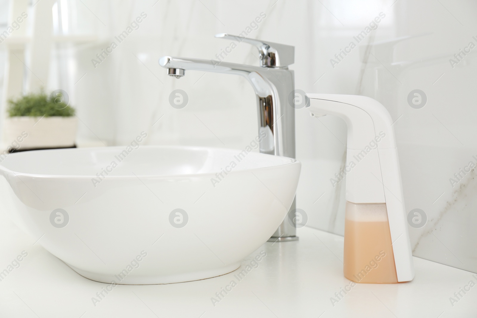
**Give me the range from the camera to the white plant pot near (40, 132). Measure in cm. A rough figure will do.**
about 133 cm

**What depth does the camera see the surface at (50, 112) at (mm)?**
about 1354 mm

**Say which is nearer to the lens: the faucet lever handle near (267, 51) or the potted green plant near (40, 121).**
the faucet lever handle

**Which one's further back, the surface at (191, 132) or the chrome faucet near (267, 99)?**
the surface at (191, 132)

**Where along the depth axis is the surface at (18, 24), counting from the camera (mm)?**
about 1627 mm

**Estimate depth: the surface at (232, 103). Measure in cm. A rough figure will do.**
about 104 cm

